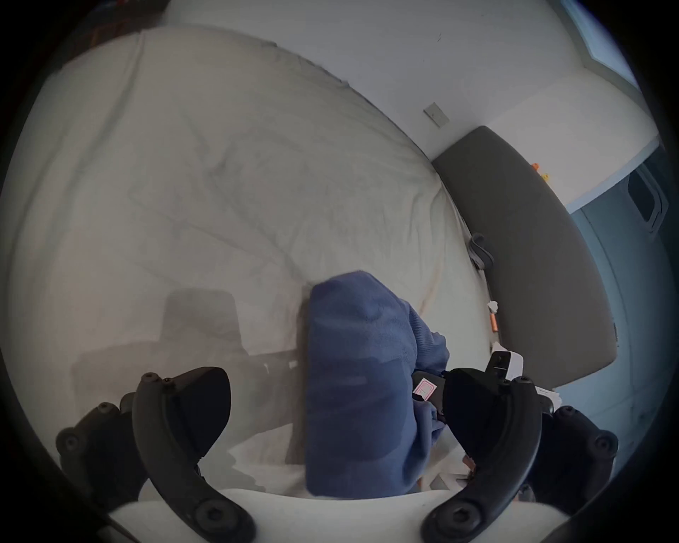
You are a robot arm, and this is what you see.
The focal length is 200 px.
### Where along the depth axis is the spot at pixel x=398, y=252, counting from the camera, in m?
About 0.303 m from the camera.

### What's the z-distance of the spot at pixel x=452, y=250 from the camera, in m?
0.518 m, roughly.

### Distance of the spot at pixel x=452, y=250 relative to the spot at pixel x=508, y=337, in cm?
Somewhere around 45.1 cm.

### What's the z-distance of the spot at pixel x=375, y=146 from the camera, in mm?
The depth is 478 mm.

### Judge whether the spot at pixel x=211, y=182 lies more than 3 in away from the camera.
Yes

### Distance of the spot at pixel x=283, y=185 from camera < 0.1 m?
No

